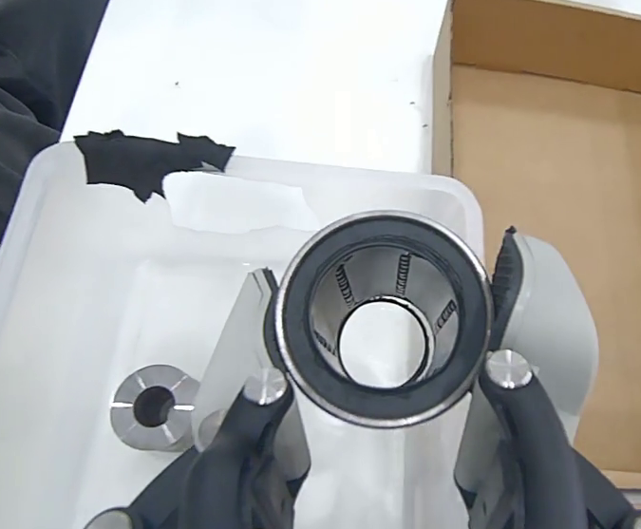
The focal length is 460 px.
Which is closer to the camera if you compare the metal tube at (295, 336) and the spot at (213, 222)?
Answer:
metal tube at (295, 336)
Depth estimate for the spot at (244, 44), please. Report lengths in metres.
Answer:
0.378
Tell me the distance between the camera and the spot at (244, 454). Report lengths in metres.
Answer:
0.080
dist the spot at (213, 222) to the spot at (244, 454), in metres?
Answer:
0.196
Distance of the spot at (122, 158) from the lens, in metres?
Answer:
0.219
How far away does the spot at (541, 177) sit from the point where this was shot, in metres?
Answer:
0.321
